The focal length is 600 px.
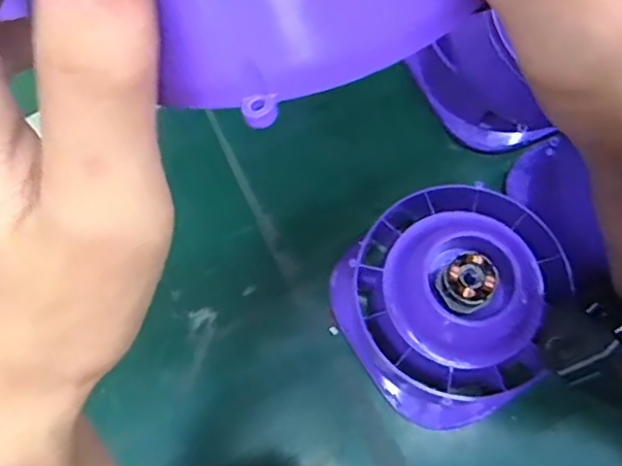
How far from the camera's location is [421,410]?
375mm

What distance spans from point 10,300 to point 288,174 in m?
0.315

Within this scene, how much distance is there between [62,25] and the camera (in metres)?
0.100

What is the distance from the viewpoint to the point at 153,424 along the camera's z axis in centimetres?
38.9

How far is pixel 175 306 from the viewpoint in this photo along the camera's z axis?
0.408 m

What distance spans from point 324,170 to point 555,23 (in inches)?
12.62

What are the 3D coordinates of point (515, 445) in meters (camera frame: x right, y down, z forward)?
(0.135, 0.140, 0.394)

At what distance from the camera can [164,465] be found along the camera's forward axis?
38.2cm

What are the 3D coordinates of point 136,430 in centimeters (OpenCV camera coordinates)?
(-11.0, 12.5, 38.7)

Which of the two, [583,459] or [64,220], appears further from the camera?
[583,459]

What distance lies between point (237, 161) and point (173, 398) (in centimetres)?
16.7

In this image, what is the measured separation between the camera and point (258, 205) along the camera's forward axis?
42.9cm

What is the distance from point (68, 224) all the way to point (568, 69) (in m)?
0.101

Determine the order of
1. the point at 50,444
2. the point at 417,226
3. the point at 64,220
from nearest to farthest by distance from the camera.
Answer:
the point at 64,220
the point at 50,444
the point at 417,226

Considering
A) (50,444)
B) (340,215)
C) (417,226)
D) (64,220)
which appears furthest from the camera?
(340,215)

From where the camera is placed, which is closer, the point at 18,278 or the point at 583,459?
the point at 18,278

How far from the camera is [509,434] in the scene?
0.397 meters

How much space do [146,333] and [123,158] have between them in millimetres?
311

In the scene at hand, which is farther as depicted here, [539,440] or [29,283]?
[539,440]

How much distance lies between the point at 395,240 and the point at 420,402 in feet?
0.337

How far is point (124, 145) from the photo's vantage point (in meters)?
0.110

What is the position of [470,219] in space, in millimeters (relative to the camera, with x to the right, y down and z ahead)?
(94, -8, 352)

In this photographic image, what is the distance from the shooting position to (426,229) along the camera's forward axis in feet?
1.181
